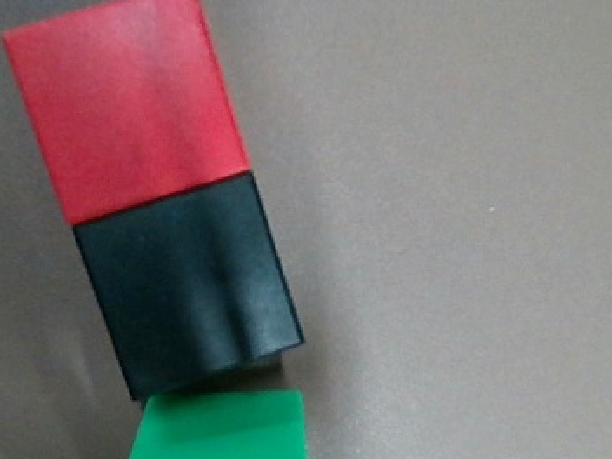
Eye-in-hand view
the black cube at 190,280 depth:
4.7 inches
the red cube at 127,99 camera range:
4.5 inches
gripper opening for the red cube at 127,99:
1.3 inches
